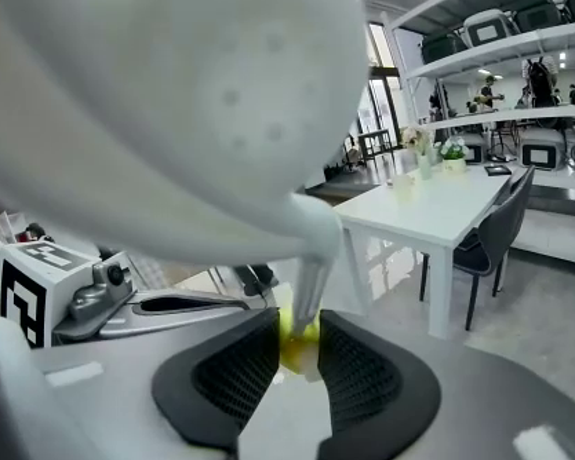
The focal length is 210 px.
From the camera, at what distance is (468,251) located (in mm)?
793

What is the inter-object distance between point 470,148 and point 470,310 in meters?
1.17

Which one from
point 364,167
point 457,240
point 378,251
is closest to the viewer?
point 457,240

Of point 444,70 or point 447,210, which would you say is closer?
point 447,210

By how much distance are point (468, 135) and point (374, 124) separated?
450.2cm

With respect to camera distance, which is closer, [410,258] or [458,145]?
[458,145]

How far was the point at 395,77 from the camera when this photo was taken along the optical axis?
490.0 centimetres

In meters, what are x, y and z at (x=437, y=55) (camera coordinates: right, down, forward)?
(1.040, -1.218, 0.950)

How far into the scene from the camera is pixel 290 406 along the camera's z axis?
82.2cm

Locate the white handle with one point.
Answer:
(207, 46)

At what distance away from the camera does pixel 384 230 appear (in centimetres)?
66.5

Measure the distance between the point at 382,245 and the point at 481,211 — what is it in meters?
1.42

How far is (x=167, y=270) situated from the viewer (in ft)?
5.42

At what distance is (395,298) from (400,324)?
0.22 meters

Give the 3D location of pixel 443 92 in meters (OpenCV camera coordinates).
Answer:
(1.467, -1.292, 1.415)

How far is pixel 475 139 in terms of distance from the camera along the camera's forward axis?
110.5 centimetres

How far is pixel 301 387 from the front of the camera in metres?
0.90

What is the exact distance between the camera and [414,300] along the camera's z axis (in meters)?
1.19
